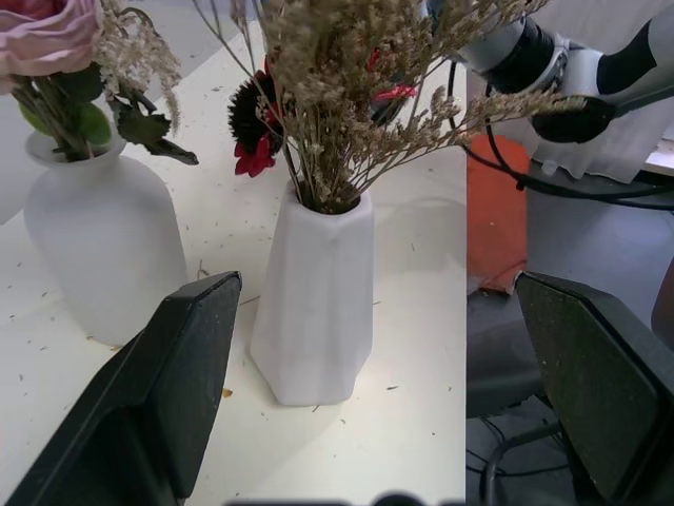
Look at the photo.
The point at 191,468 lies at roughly 73 mm from the camera.
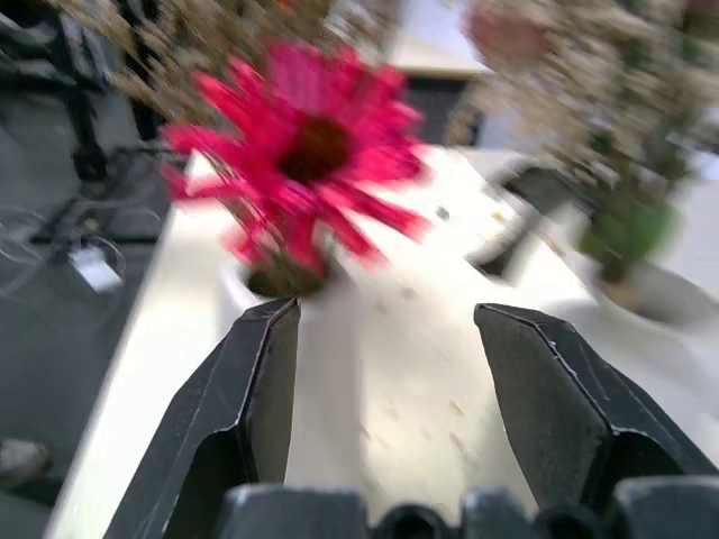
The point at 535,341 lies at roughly 77 mm from the camera.
